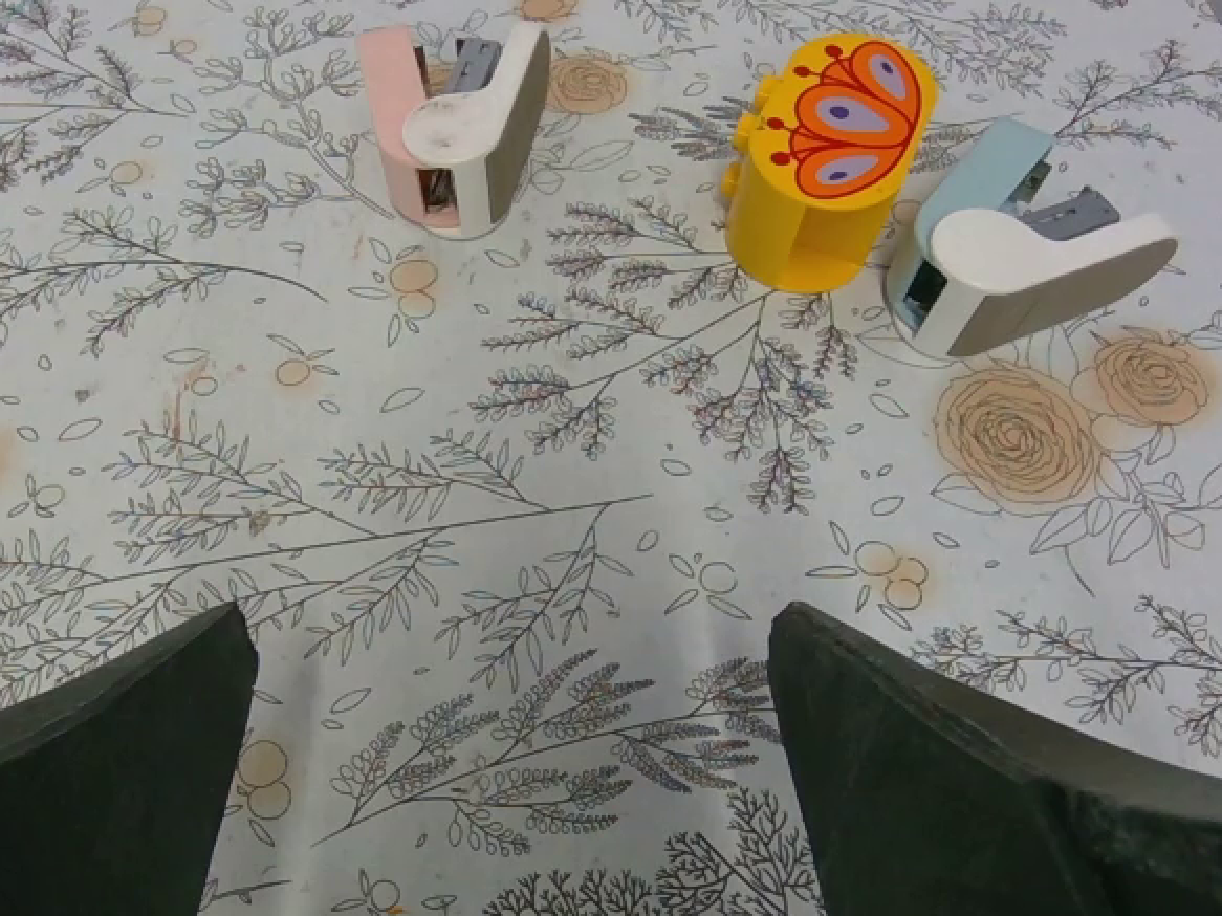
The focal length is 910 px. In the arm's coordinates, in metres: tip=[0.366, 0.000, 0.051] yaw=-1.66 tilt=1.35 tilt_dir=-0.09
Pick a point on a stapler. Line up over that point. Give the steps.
Stapler: at (1005, 267)
Where the gripper would land: (512, 703)
Offset right in the picture ≈ 0.115 m
Offset up in the picture ≈ 0.094 m
Picture right, in the arm's axes = (cos(yaw), sin(yaw)) = (cos(-1.66), sin(-1.66)) = (-0.089, -0.996)
Picture up, in the arm's axes = (-sin(yaw), cos(yaw)) = (0.996, -0.089)
Move = offset right · picture right + offset up · picture up = 0.115 · (-0.089, -0.996) + 0.094 · (0.996, -0.089) = (0.083, -0.123) m
New position = tip + move = (0.366, 0.000) + (0.083, -0.123) = (0.449, -0.123) m
Length of the move = √(0.083² + (-0.123)²) = 0.148 m
Already lined up (within 0.02 m)? 0.148 ≥ 0.02, so no
